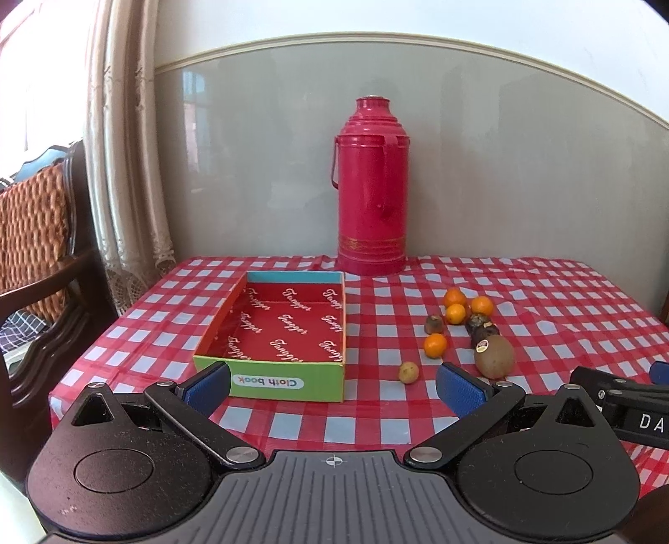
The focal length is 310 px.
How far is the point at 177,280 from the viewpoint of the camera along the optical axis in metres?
0.620

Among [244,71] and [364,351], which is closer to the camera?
[364,351]

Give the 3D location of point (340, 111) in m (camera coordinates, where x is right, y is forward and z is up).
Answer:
(0.015, 0.631, 0.405)

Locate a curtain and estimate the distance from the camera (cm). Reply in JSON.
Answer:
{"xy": [130, 167], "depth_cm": 60.2}

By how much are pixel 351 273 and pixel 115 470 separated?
1.996 feet

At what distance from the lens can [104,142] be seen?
0.532 meters

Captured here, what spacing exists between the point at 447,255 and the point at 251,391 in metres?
0.608

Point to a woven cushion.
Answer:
(38, 251)

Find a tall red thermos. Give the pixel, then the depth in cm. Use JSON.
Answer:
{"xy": [371, 188], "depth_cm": 55.6}

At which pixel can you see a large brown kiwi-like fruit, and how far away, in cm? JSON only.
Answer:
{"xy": [494, 357], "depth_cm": 33.5}

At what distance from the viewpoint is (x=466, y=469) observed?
53 mm

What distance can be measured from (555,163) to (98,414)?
3.059ft

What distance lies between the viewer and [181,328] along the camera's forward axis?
0.456m

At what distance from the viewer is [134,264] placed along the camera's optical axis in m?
0.666

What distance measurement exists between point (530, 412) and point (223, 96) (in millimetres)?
818

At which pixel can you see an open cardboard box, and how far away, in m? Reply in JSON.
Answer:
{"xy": [268, 378], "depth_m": 0.311}

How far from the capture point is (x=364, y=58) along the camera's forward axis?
57.1cm

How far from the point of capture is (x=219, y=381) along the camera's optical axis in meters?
0.119

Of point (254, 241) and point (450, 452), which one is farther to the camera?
point (254, 241)

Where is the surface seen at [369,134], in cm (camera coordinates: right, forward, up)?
(6.5, 51.0, 27.7)

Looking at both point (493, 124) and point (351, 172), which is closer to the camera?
point (351, 172)

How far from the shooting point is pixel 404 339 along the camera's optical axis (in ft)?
1.432
